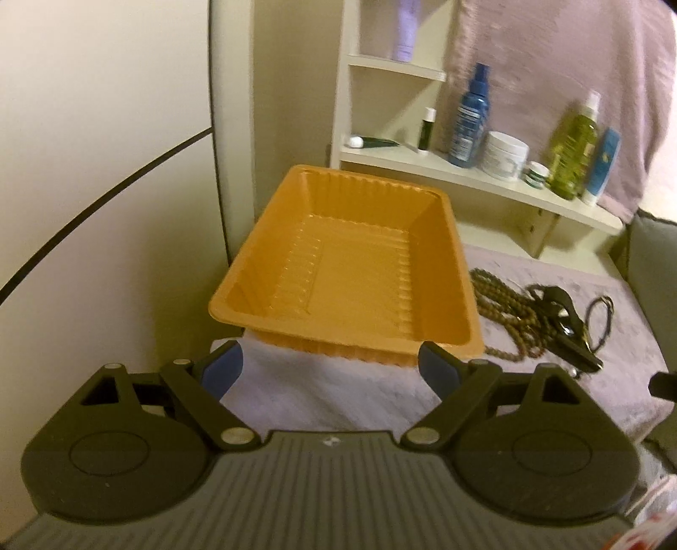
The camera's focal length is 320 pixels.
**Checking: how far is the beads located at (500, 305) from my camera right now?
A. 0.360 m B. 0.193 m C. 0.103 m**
A

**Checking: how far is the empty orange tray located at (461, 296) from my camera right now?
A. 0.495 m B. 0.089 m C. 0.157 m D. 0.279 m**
D

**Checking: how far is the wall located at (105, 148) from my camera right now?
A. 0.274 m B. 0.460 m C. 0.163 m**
A

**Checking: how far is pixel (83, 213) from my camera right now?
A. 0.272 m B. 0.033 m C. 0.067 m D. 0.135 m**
A

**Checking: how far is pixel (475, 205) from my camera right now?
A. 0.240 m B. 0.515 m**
B

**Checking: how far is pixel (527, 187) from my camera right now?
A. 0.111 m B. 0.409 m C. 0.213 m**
B

